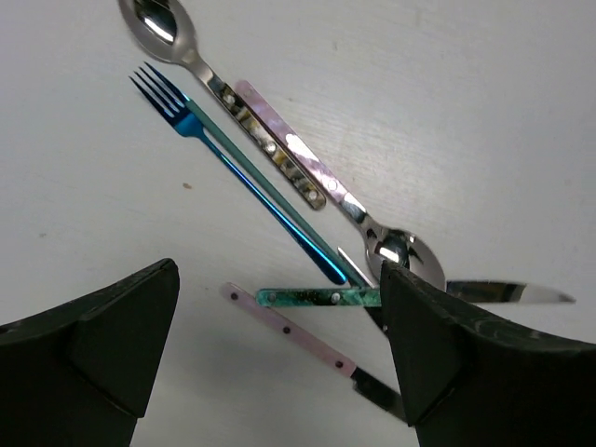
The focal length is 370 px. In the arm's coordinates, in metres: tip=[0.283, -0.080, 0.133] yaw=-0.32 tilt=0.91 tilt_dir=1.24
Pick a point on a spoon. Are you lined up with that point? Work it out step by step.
Spoon: at (160, 23)
Where the gripper would land, going straight down: (283, 253)
Gap right in the picture ≈ -0.086 m
Gap up in the picture ≈ 0.161 m
Picture right, in the arm's axes = (cos(yaw), sin(yaw)) = (cos(-0.32), sin(-0.32)) = (0.949, -0.315)
Picture up, in the arm's axes = (-sin(yaw), cos(yaw)) = (0.315, 0.949)
Move = gap right × picture right + gap up × picture up = -0.086 × (0.949, -0.315) + 0.161 × (0.315, 0.949) = (-0.031, 0.180) m
Goal = tip + move = (0.283, -0.080) + (-0.031, 0.180) = (0.252, 0.100) m
Length of the move = √((-0.031)² + 0.180²) = 0.183 m
Lined up (within 0.02 m)? 0.183 ≥ 0.02, so no
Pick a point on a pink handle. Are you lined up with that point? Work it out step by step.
Pink handle: at (336, 360)
Where the gripper would land, going straight down: (283, 253)
Gap right in the picture ≈ 0.038 m
Gap up in the picture ≈ -0.080 m
Picture right, in the arm's axes = (cos(yaw), sin(yaw)) = (cos(-0.32), sin(-0.32)) = (0.949, -0.315)
Picture up, in the arm's axes = (-sin(yaw), cos(yaw)) = (0.315, 0.949)
Move = gap right × picture right + gap up × picture up = 0.038 × (0.949, -0.315) + (-0.080) × (0.315, 0.949) = (0.011, -0.088) m
Goal = tip + move = (0.283, -0.080) + (0.011, -0.088) = (0.294, -0.168) m
Length of the move = √(0.011² + (-0.088)²) = 0.089 m
Lined up (within 0.02 m)? 0.089 ≥ 0.02, so no
